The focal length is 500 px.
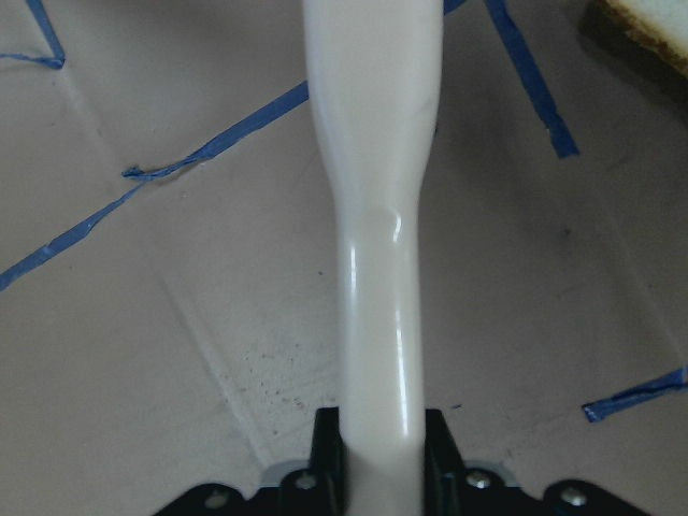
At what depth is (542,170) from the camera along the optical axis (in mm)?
270

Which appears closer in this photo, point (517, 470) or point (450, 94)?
point (450, 94)

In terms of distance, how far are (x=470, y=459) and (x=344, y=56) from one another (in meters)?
0.253

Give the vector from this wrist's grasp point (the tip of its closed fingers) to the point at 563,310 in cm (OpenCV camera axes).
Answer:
(10.9, -3.0, 11.8)

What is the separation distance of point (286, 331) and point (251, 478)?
0.108m

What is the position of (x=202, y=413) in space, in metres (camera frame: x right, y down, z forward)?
(-0.097, 0.104, 0.337)

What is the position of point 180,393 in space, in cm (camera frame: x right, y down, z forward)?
(-11.3, 9.1, 33.8)

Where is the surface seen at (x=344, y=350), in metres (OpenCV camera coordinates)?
(-0.001, 0.025, 0.139)

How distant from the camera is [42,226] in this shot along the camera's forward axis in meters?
0.342

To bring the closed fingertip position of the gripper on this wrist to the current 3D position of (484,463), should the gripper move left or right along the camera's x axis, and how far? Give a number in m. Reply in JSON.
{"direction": "right", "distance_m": 0.070}

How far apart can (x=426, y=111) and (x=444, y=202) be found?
0.478ft

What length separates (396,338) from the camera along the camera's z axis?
134 millimetres

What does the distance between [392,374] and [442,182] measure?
17.1cm

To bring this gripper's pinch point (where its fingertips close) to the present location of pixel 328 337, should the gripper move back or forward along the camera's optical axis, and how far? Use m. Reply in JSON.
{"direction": "forward", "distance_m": 0.149}

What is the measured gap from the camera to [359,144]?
0.138 meters

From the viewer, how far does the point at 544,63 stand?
10.32 inches

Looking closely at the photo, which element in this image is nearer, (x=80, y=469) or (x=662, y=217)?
(x=662, y=217)

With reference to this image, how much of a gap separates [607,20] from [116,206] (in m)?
0.307

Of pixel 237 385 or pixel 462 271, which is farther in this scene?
pixel 237 385

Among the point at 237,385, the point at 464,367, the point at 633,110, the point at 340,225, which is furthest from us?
the point at 237,385

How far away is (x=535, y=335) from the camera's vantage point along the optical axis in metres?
0.283

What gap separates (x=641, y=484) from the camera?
283 mm

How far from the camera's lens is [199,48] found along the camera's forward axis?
0.301 metres

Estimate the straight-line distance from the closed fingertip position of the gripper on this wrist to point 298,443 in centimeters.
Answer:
18.2

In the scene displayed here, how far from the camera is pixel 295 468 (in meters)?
0.326

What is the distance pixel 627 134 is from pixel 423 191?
10.9 centimetres

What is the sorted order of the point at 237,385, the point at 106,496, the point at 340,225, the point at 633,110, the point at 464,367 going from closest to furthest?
the point at 340,225, the point at 633,110, the point at 464,367, the point at 237,385, the point at 106,496
